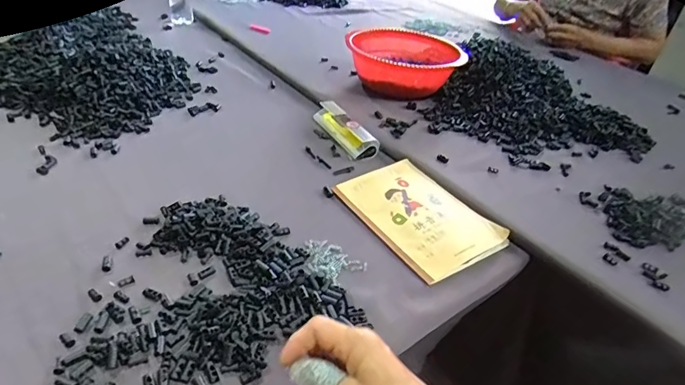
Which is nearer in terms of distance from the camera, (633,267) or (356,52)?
(633,267)

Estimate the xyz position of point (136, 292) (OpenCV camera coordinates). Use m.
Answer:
(-0.218, 0.106, 0.457)

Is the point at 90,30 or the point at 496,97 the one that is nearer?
the point at 496,97

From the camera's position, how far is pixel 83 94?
2.486ft

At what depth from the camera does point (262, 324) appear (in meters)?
0.43

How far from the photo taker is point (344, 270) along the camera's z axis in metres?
0.51

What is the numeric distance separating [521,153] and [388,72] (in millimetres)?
284

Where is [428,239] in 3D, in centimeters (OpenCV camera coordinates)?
(11.1, 6.0, 55.4)

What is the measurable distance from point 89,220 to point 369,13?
45.36 inches

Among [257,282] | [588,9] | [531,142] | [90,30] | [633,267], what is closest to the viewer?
[257,282]

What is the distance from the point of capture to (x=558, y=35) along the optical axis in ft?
4.09

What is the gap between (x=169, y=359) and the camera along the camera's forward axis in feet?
1.30

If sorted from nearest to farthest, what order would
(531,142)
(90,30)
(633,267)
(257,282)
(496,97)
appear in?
(257,282) < (633,267) < (531,142) < (496,97) < (90,30)

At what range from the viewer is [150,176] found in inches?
25.07

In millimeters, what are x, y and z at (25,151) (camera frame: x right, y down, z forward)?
(-479, -62, 655)

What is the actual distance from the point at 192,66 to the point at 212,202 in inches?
20.74

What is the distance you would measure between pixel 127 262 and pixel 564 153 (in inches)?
27.81

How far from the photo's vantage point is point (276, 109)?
856 millimetres

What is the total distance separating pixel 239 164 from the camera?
2.280 ft

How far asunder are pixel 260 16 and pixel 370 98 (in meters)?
0.63

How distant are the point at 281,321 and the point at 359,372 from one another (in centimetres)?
15.3

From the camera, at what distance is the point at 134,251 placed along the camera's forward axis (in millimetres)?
508

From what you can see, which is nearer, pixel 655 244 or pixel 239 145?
pixel 655 244
